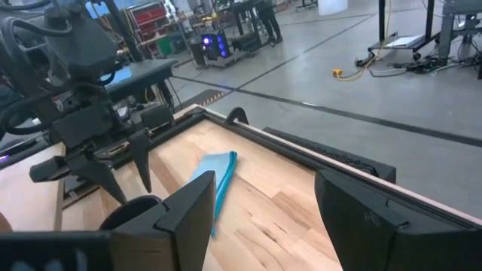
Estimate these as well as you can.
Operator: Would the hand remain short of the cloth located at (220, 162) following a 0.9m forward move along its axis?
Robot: No
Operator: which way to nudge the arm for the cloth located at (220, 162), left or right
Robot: left
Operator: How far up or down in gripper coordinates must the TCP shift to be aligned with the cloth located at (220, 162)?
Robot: 0.187m down
